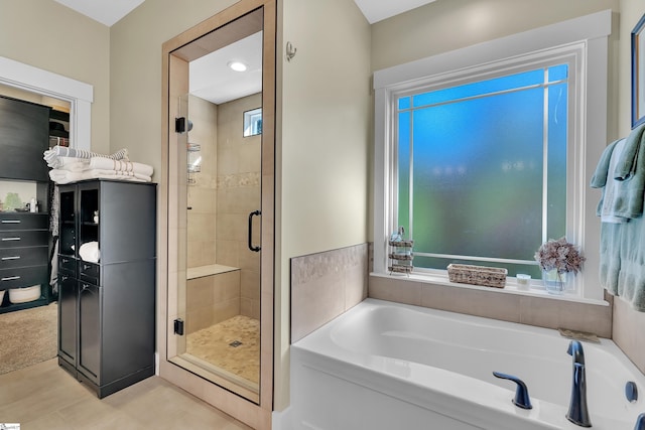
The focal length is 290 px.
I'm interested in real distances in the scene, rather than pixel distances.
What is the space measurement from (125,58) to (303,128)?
1.90m

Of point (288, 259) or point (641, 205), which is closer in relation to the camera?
point (641, 205)

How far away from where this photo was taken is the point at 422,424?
4.05 ft

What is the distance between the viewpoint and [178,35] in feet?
6.74

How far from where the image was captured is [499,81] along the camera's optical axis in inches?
82.8

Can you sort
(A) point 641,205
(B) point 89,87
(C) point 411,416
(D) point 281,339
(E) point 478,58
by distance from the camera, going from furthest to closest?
(B) point 89,87 > (E) point 478,58 > (D) point 281,339 > (C) point 411,416 > (A) point 641,205

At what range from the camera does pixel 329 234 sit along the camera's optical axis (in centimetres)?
195

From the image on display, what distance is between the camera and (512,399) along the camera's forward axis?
3.71ft

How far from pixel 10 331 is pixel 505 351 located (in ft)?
14.0

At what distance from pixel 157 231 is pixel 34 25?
1.78 metres

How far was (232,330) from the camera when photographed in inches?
113

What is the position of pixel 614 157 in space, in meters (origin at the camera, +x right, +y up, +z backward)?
(1.28, 0.25, -1.29)

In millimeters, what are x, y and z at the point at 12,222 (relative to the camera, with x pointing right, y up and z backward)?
(-3711, -84, -3514)

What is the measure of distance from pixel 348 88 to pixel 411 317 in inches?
68.4

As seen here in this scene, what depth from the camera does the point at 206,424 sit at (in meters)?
1.67

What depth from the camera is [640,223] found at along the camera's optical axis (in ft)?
3.49

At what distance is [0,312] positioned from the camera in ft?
11.2

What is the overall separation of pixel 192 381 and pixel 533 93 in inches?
118

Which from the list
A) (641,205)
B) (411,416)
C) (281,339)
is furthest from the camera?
(281,339)

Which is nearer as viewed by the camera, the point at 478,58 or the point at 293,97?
the point at 293,97

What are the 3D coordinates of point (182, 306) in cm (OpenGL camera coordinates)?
(-107, -70, -224)

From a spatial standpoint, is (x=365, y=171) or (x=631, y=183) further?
(x=365, y=171)

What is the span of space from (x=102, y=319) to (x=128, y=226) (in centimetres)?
62
